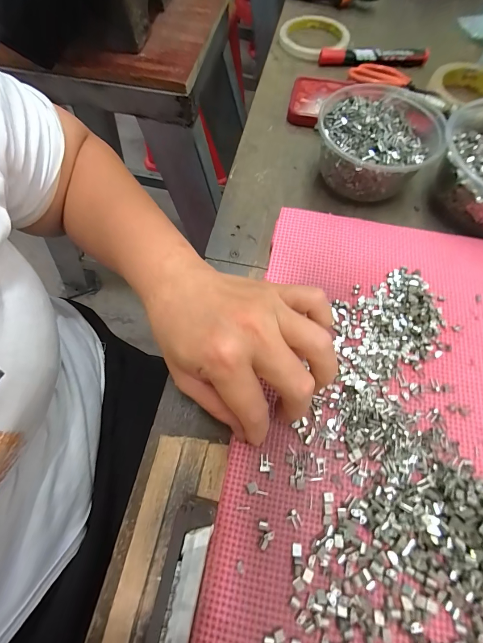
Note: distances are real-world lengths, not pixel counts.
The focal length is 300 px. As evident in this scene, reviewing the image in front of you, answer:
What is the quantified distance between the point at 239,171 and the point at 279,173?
44 mm

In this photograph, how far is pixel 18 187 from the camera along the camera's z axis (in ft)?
0.699

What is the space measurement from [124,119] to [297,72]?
1.008 ft

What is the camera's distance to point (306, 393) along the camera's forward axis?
0.160 metres

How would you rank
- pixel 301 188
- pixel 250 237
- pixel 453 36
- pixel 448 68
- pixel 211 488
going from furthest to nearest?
pixel 453 36, pixel 448 68, pixel 301 188, pixel 250 237, pixel 211 488

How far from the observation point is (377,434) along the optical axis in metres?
0.205

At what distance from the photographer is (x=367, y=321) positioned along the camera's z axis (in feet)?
0.785

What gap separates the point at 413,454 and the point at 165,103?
572mm

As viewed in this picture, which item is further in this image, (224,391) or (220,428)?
(220,428)

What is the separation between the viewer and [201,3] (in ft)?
1.829

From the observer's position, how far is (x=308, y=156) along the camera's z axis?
0.332 metres

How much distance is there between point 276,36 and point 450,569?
60.5cm

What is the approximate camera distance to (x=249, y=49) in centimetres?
158.9

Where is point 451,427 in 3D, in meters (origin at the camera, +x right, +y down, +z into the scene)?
(0.149, 0.076, 0.211)

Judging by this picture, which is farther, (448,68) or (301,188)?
(448,68)

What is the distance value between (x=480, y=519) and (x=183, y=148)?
62.8 centimetres

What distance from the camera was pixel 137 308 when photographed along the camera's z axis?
3.474 feet

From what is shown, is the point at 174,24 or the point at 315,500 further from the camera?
the point at 174,24

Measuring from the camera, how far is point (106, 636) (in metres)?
0.175

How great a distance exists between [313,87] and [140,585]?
50.9cm

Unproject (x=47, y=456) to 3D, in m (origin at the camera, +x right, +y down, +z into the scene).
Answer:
(-0.161, 0.113, 0.247)

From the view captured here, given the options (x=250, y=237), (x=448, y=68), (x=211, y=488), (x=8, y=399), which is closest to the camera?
(x=8, y=399)

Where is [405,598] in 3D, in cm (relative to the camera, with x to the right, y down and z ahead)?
(9.5, 16.1, 17.3)
